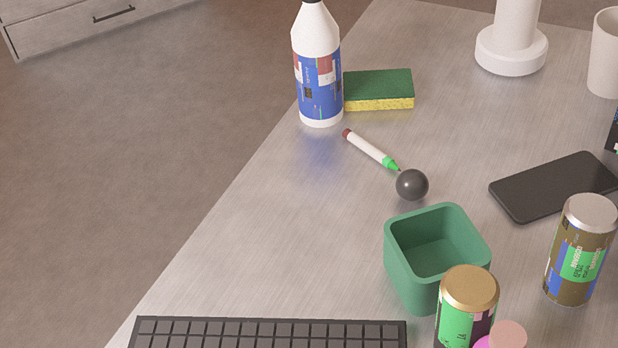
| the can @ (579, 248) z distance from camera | 64.8 cm |
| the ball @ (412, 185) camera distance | 81.7 cm |
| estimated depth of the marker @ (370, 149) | 90.4 cm |
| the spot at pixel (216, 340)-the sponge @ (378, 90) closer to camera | the spot at pixel (216, 340) |
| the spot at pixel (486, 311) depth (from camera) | 57.7 cm |
